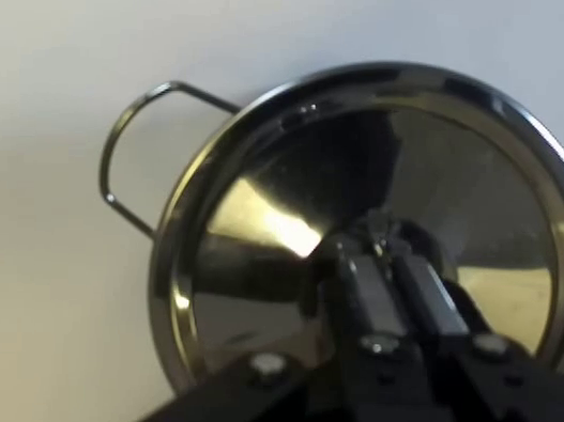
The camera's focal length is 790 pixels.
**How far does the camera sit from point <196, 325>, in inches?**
It's 7.4 in away.

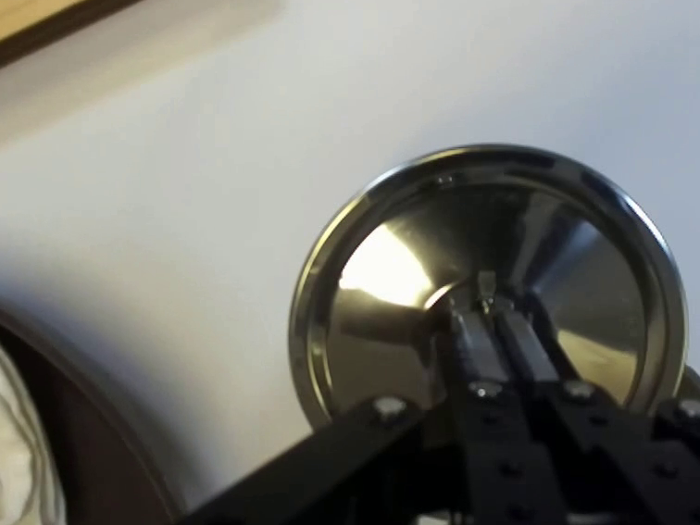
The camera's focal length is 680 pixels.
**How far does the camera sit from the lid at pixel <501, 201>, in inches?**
It's 7.4 in away.

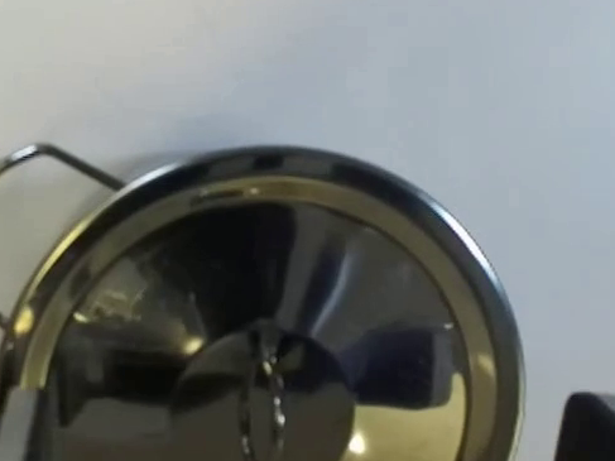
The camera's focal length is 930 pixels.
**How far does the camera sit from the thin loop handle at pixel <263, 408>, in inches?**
It's 6.9 in away.

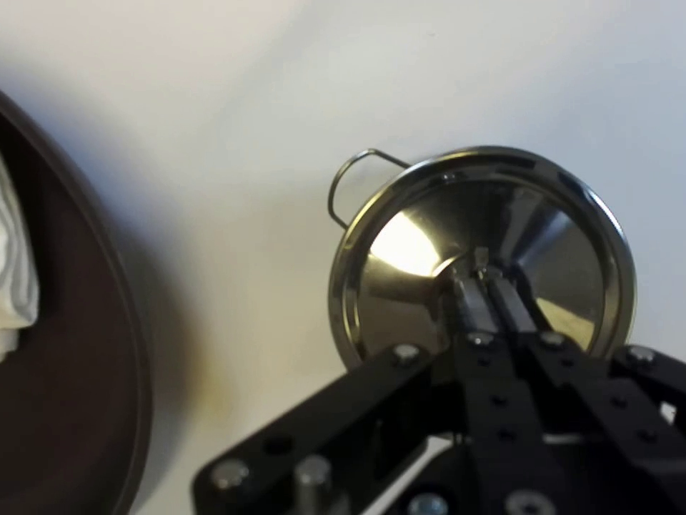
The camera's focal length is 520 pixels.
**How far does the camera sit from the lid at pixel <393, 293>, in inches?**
It's 7.6 in away.

